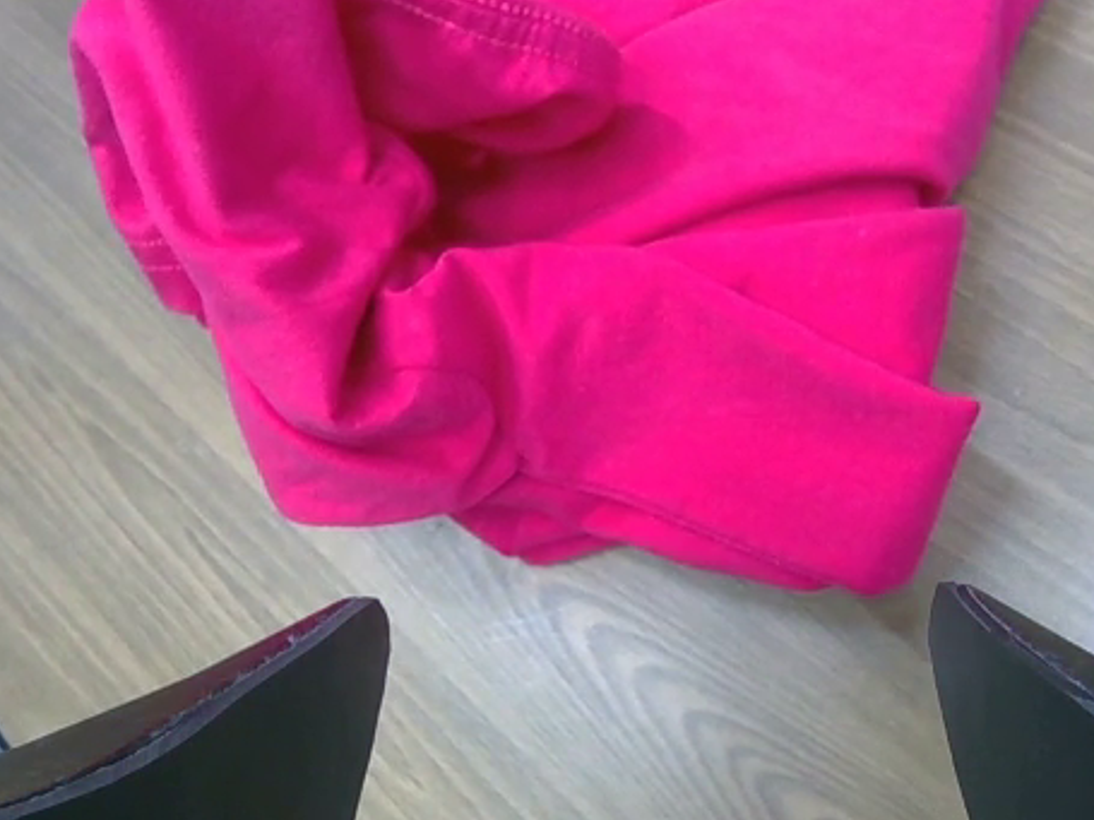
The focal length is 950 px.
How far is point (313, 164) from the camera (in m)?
0.225
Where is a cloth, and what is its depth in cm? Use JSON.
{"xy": [563, 248], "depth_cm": 24.4}
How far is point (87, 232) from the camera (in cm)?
39.3
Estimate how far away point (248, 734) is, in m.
0.103
